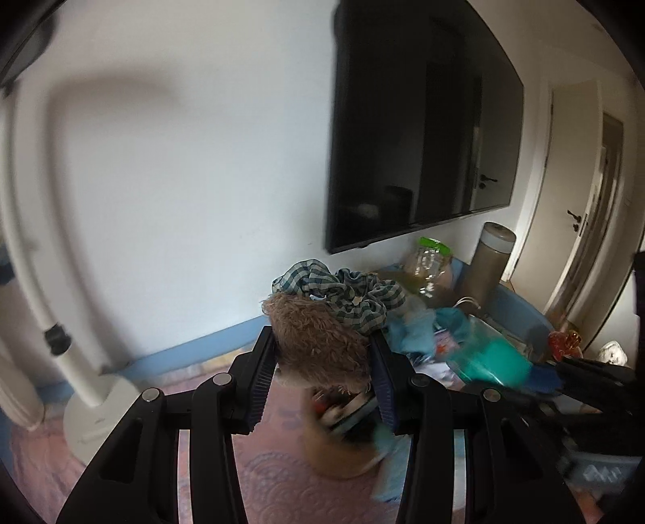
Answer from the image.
[INFO] range to the spot at [315, 451]: 173 mm
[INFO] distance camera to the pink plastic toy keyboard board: not in view
[INFO] the tan flask depth: 358 mm
[INFO] the spot at [410, 148] camera depth: 301 mm
[INFO] black wall-mounted TV pixel: [423, 121]
